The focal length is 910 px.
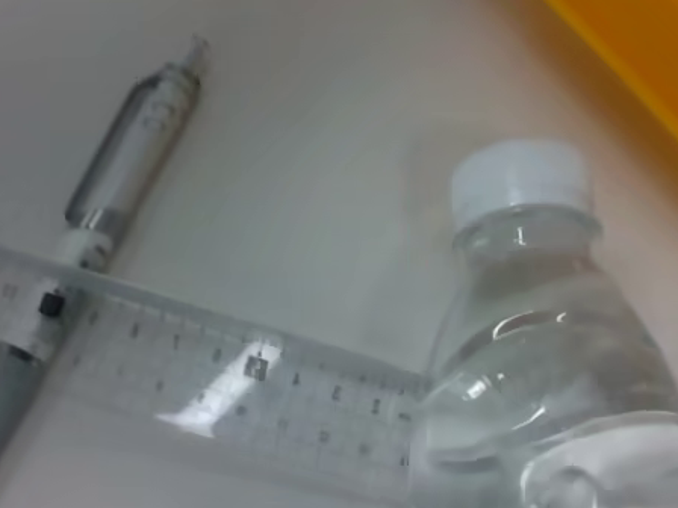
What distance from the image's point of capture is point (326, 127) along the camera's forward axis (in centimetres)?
24.4

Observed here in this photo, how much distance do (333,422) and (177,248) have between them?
59 mm

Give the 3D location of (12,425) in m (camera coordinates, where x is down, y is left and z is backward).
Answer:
(0.040, 0.075, -0.213)

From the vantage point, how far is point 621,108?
0.811ft

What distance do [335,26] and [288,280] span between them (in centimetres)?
7.6

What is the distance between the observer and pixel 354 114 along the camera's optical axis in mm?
246

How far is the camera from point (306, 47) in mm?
253

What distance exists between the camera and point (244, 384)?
0.22m

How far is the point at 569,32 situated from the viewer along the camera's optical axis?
25.5cm

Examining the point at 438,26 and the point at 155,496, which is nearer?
the point at 155,496

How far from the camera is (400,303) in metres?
0.23

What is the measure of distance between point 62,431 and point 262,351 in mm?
49

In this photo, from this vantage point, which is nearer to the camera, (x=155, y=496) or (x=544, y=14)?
(x=155, y=496)

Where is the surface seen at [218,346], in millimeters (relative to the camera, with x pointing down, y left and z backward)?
(23, 29, -223)

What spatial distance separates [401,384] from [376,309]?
0.02 meters

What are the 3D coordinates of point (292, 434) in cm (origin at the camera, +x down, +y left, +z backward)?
(4.2, 1.1, -21.5)

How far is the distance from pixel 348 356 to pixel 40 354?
7.3 centimetres

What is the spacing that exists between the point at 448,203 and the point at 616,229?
0.142 feet

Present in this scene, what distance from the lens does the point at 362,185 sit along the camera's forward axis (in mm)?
238

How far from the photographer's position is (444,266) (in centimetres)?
23.1
